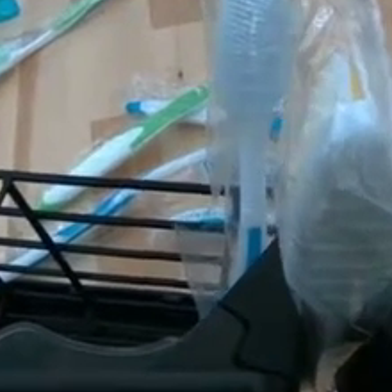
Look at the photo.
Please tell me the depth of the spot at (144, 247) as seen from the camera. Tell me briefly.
Roughly 28.2 cm.
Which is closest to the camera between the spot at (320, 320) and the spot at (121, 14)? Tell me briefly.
The spot at (320, 320), I think.
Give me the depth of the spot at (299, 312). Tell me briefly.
It's about 7.7 cm away.
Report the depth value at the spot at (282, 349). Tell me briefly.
I'd estimate 6.4 cm.
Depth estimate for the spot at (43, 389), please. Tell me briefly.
3.7 cm, roughly.
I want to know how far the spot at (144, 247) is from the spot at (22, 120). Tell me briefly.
Straight line: 12.4 cm.
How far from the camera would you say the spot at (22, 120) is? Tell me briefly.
35.1 cm from the camera.
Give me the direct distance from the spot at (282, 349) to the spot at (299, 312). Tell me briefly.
About 1.4 cm, straight-line.
